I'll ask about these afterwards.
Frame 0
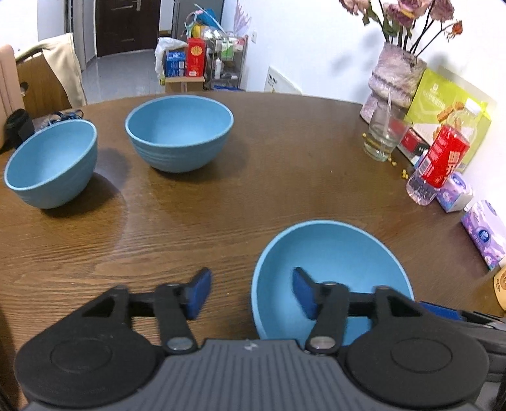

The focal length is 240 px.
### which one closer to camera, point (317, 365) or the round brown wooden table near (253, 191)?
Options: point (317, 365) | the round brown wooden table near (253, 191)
point (317, 365)

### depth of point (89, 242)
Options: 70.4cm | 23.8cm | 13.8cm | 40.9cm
23.8cm

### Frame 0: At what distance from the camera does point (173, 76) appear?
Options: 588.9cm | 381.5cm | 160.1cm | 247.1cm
160.1cm

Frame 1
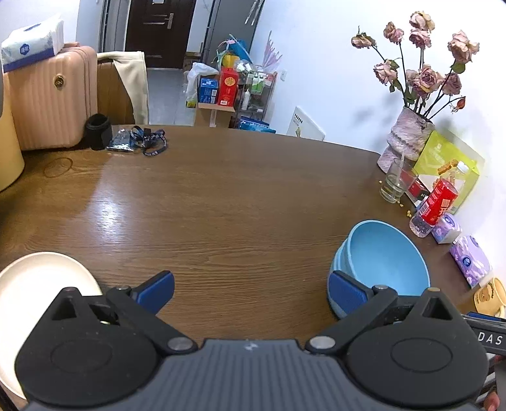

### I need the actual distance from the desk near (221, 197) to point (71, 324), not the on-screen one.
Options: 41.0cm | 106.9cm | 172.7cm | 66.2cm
41.0cm

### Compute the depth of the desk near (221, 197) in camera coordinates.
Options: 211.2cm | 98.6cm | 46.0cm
46.0cm

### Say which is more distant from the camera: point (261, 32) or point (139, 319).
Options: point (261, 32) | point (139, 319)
point (261, 32)

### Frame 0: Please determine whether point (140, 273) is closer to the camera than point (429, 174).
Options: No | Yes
Yes

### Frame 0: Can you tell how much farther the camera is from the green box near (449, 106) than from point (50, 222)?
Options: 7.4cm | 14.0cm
14.0cm

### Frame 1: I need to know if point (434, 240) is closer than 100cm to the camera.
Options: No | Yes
Yes

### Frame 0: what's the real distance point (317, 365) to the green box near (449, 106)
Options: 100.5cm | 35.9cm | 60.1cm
60.1cm

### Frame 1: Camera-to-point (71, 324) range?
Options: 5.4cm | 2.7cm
5.4cm

